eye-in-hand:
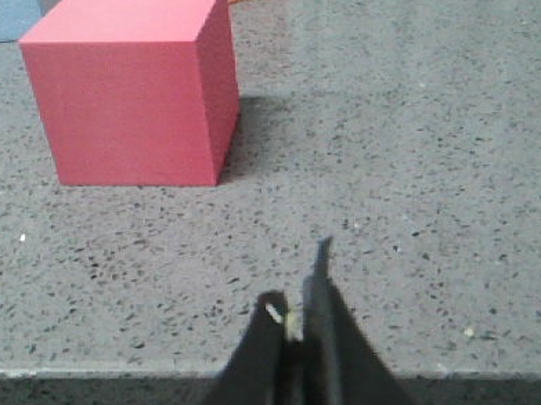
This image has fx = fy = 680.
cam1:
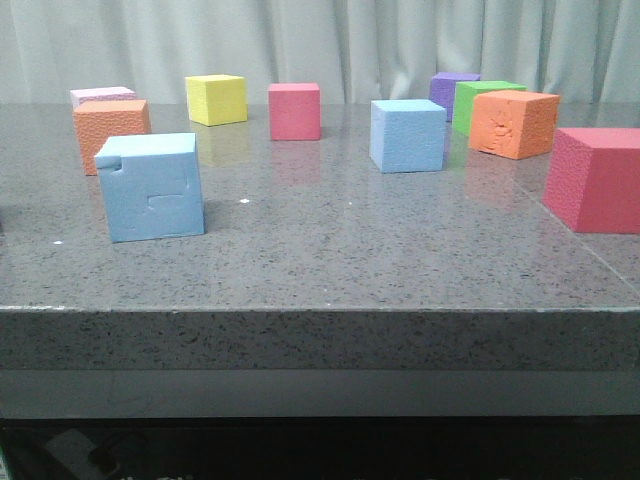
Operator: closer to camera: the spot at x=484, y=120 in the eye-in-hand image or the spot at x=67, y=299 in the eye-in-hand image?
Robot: The spot at x=67, y=299 in the eye-in-hand image
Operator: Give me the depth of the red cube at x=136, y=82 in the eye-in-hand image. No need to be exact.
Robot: 0.24 m
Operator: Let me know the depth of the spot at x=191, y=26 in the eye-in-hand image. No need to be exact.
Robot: 0.24 m
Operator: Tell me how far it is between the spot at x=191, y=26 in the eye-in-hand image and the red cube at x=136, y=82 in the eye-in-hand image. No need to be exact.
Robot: 0.03 m
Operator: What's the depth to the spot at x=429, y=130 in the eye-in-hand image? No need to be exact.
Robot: 0.28 m
